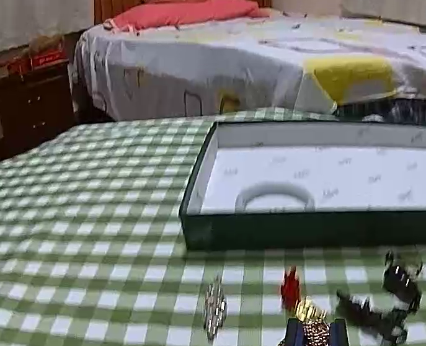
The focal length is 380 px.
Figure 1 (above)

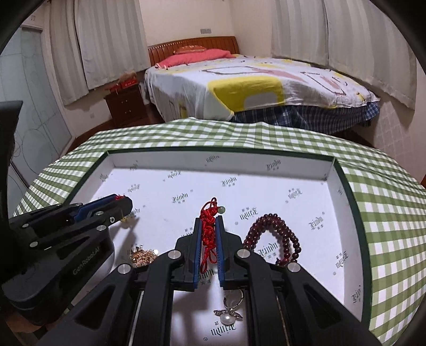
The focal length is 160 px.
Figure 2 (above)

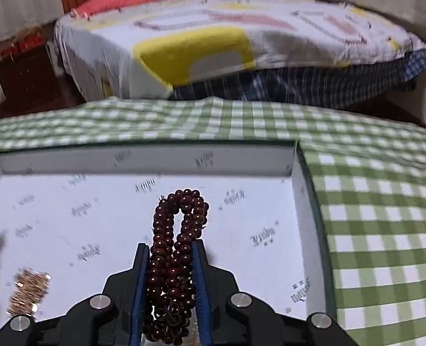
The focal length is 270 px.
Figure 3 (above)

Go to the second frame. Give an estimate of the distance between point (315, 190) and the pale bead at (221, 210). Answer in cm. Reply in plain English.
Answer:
Between point (315, 190) and the pale bead at (221, 210), the distance is 11.8 centimetres.
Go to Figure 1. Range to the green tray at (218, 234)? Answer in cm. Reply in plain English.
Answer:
As far as I can tell, the green tray at (218, 234) is 27.9 centimetres from the camera.
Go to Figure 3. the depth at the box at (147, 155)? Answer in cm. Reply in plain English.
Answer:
From the lens, the box at (147, 155) is about 22.3 centimetres away.
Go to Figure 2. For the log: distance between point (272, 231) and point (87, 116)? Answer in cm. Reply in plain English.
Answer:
The straight-line distance between point (272, 231) and point (87, 116) is 263.7 centimetres.
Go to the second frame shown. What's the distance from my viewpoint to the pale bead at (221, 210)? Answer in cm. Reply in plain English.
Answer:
Relative to the camera, the pale bead at (221, 210) sits at a depth of 13.3 centimetres.
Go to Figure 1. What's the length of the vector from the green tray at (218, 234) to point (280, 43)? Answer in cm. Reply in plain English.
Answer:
The estimated distance from point (280, 43) to the green tray at (218, 234) is 70.2 centimetres.
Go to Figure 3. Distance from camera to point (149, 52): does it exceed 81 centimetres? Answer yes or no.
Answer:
No.
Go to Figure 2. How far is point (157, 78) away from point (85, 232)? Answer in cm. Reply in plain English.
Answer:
The estimated distance from point (85, 232) to point (157, 78) is 118.6 centimetres.
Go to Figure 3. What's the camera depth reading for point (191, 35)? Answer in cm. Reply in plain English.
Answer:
The distance between the lens and point (191, 35) is 41.2 centimetres.
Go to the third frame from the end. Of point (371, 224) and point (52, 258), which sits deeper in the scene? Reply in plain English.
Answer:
For point (371, 224) versus point (52, 258), the deeper object is point (52, 258).
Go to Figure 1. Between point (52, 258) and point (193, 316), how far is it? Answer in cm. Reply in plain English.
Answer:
The real-world distance between point (193, 316) and point (52, 258) is approximately 14.9 centimetres.
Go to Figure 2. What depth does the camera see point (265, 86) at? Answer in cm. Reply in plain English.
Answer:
The distance from the camera to point (265, 86) comes out to 34.9 centimetres.
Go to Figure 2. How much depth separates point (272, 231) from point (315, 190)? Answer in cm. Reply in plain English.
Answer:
Depth-wise, point (315, 190) exceeds point (272, 231) by 2.3 centimetres.
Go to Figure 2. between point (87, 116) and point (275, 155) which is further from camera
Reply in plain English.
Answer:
For point (87, 116) versus point (275, 155), the deeper object is point (87, 116).
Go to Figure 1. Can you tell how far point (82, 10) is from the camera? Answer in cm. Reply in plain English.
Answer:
Relative to the camera, point (82, 10) sits at a depth of 218.3 centimetres.
